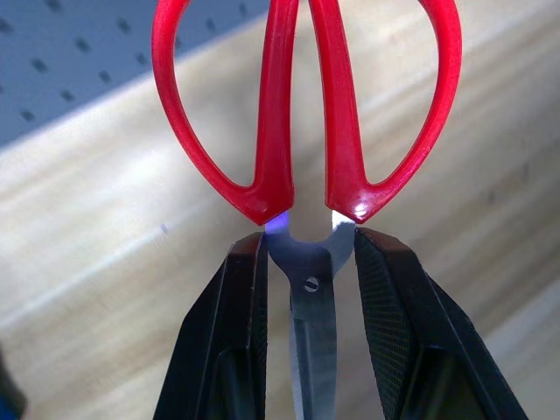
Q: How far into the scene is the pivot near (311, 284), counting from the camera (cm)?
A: 10 centimeters
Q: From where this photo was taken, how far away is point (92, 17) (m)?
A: 0.17 meters
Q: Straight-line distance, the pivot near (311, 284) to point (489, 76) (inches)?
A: 9 inches
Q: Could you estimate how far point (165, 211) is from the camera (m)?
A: 0.20 meters
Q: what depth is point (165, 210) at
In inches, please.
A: 8 inches
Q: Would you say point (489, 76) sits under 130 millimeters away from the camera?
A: No
